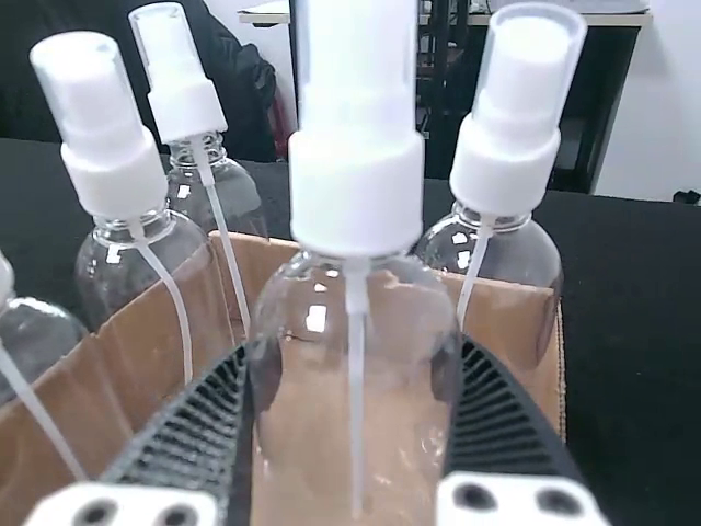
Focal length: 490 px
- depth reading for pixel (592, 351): 23 cm
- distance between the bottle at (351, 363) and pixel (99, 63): 9 cm
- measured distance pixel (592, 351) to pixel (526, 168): 14 cm
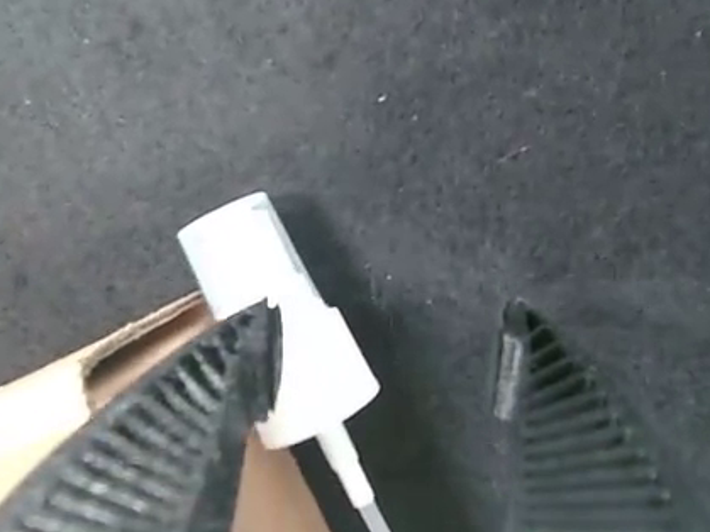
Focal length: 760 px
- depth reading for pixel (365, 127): 15 cm
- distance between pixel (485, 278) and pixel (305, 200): 4 cm
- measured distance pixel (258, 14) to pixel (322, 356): 7 cm
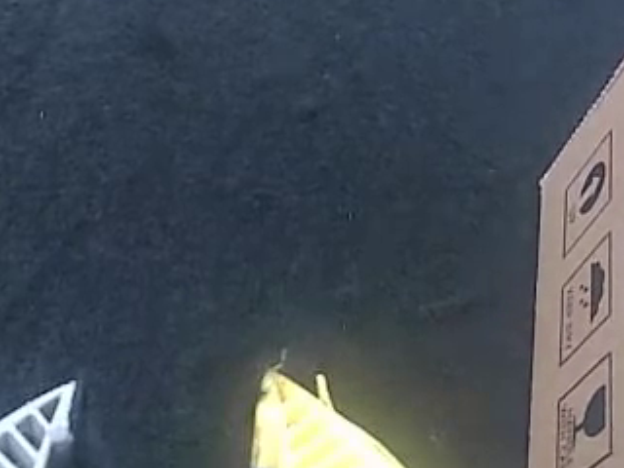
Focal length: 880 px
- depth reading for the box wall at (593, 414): 16 cm
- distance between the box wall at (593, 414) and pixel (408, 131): 10 cm
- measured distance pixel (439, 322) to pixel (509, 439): 3 cm
